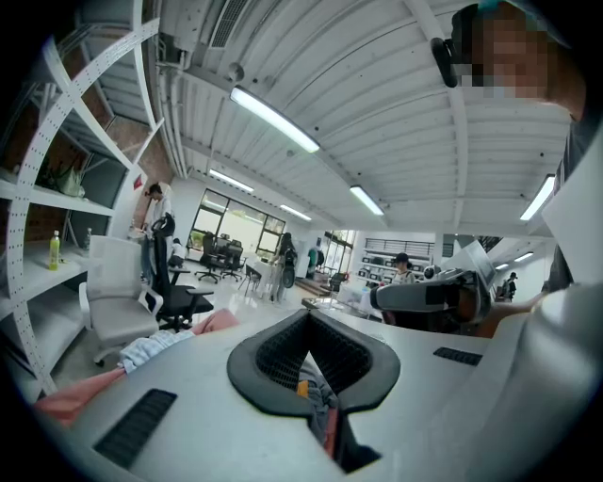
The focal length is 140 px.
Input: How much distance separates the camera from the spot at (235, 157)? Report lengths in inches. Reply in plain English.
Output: The spot at (235, 157) sits 117.2 inches from the camera.
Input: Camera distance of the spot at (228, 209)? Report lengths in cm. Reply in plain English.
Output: The spot at (228, 209) has a depth from the camera of 511.7 centimeters.
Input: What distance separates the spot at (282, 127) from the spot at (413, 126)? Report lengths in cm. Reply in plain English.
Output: The real-world distance between the spot at (282, 127) and the spot at (413, 126) is approximately 165.9 centimeters.
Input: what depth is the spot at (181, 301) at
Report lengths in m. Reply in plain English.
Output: From the viewpoint of this photo, the spot at (181, 301) is 1.001 meters away.
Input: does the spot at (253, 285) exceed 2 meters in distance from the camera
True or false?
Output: True
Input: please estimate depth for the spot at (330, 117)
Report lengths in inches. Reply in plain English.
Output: The spot at (330, 117) has a depth from the camera of 61.1 inches.
